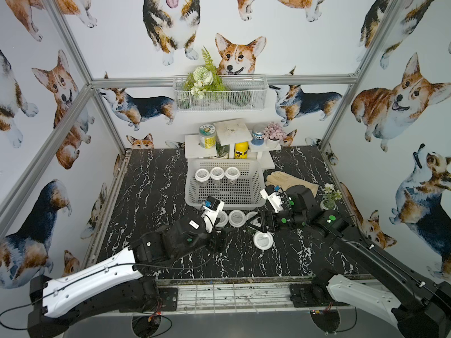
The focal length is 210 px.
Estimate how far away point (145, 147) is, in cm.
126.2
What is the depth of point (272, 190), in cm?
68.5
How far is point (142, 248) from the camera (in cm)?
47.5
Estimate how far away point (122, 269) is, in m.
0.447
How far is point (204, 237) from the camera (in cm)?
56.0
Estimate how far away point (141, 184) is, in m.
1.086
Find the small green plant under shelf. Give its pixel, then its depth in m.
(222, 150), 1.121 m
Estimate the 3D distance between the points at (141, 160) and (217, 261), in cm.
69.3
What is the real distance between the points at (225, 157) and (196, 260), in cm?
50.5
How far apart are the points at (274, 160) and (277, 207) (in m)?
0.546
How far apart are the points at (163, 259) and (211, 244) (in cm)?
15.3
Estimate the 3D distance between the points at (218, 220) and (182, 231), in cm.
24.2
